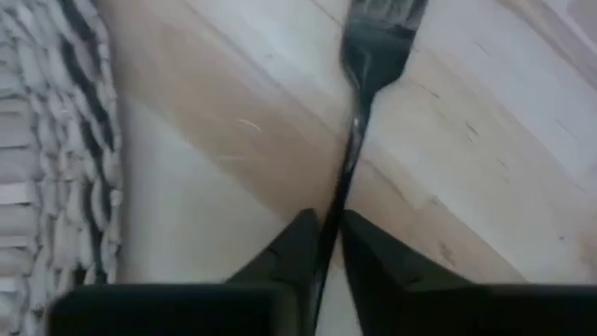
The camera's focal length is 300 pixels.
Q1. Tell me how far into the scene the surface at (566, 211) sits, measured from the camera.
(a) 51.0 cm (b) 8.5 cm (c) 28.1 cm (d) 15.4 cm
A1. (b)

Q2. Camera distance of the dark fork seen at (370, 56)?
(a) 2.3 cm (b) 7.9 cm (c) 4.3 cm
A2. (b)

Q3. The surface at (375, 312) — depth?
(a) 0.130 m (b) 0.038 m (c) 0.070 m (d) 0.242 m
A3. (c)

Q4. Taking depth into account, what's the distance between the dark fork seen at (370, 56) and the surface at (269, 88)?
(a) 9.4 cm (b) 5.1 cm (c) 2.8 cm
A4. (c)

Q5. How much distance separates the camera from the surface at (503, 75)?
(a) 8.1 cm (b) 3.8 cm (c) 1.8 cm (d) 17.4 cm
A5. (a)

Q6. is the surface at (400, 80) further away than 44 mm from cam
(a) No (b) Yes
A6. (b)

